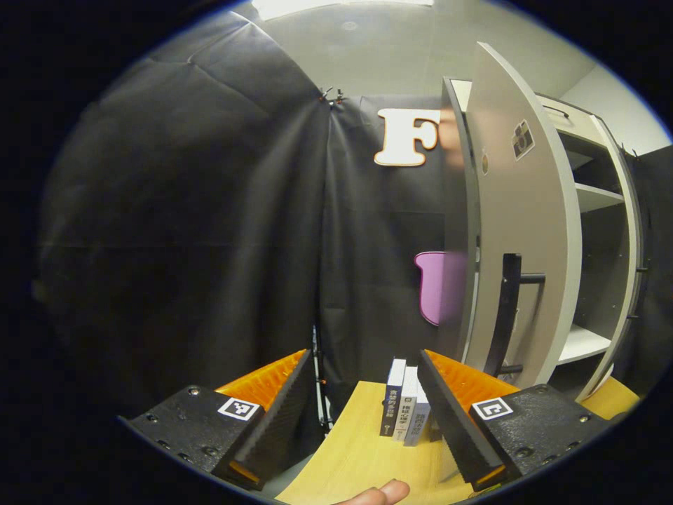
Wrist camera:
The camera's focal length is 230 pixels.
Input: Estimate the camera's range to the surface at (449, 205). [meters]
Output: 0.541 meters
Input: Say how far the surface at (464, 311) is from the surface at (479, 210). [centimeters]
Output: 19.8 centimeters
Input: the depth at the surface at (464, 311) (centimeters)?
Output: 32.2 centimeters
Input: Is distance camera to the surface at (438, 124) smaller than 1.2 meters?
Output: Yep
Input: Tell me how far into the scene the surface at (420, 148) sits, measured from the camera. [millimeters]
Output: 671 millimeters
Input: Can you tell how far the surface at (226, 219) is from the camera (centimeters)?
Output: 40.9 centimeters
